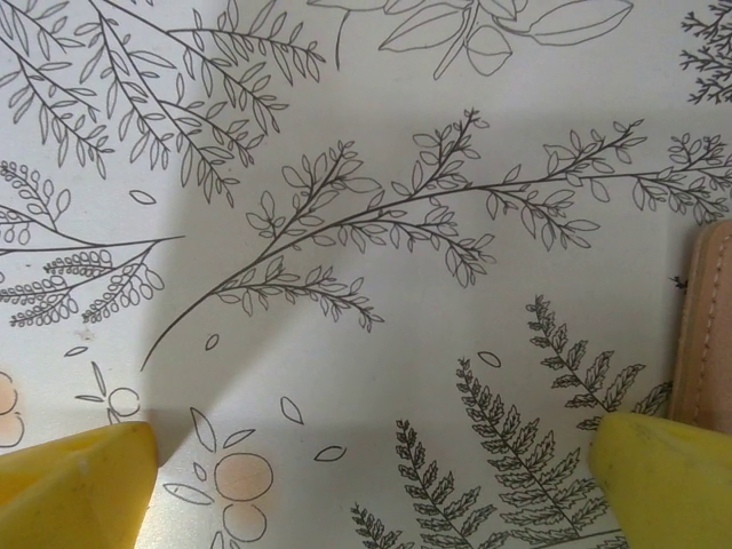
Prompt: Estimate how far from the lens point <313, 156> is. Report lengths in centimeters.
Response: Depth: 9.2 centimeters.

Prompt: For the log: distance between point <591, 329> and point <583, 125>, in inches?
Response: The distance is about 1.6 inches.

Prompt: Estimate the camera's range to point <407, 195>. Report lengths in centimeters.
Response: Estimated at 9.1 centimeters.

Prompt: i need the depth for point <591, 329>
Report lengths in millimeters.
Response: Somewhere near 91 millimeters.

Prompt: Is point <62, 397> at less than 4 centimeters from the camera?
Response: No

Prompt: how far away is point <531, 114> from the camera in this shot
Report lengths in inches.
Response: 3.5 inches from the camera.

